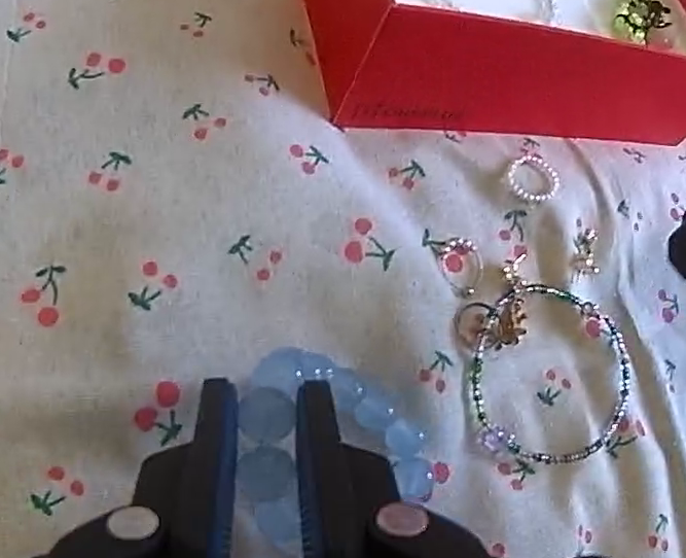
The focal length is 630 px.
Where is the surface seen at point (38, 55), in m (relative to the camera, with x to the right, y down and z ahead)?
(-0.098, -0.073, 0.180)

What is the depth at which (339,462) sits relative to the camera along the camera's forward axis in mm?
95

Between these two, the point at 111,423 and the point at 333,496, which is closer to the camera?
the point at 333,496

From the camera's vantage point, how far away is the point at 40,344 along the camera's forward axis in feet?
0.501

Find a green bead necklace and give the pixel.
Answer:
(547, 375)

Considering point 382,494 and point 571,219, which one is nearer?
point 382,494

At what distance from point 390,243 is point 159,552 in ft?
0.439

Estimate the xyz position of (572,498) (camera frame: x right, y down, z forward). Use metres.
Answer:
(0.075, 0.070, 0.186)

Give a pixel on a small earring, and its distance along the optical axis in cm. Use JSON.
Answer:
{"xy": [586, 244], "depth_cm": 22.4}

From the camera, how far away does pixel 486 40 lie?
0.594 ft

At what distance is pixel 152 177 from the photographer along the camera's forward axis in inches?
6.97

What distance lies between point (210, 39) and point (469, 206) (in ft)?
0.342

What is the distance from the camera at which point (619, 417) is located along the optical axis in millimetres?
202

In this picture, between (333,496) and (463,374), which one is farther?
(463,374)

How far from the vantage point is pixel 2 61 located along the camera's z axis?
6.96 inches

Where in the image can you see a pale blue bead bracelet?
(372, 428)

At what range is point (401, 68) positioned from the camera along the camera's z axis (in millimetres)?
188

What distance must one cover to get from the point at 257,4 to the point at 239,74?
0.038 metres

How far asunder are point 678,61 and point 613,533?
0.552 ft

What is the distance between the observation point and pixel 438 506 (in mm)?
170
